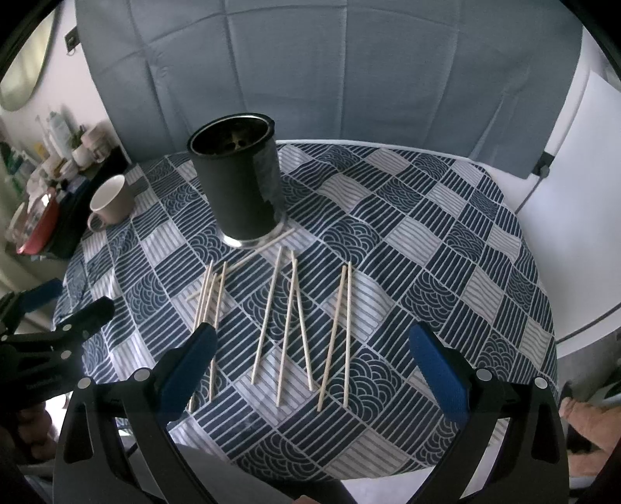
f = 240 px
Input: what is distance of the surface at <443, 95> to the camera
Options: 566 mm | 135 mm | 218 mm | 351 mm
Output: 351 mm
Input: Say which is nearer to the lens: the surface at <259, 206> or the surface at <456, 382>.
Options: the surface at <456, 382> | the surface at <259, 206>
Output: the surface at <456, 382>
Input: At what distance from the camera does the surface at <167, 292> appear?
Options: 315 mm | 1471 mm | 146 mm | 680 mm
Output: 315 mm
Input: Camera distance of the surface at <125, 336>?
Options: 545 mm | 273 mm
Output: 273 mm
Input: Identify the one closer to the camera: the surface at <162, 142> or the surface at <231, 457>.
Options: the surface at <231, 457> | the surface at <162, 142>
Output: the surface at <231, 457>
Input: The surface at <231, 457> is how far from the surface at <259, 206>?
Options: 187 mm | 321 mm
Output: 321 mm
